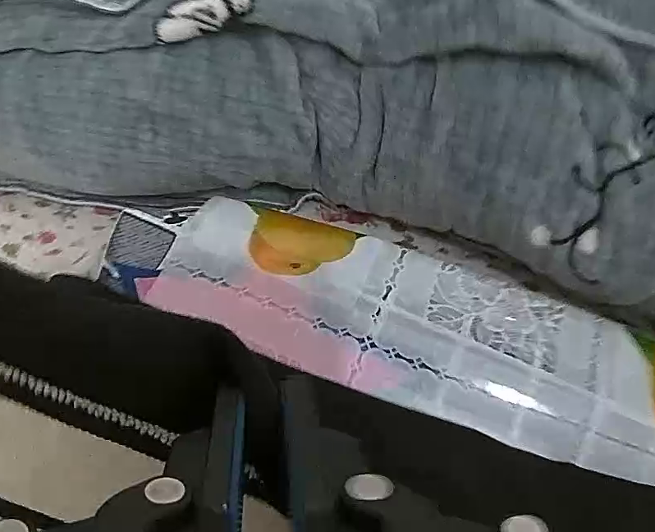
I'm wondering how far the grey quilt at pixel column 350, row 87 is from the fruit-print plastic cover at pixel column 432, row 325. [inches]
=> 6.0 inches.
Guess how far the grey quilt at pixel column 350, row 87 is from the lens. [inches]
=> 12.0 inches.
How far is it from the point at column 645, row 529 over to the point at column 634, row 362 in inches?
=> 3.8 inches.
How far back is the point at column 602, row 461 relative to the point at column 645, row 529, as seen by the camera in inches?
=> 1.5 inches.
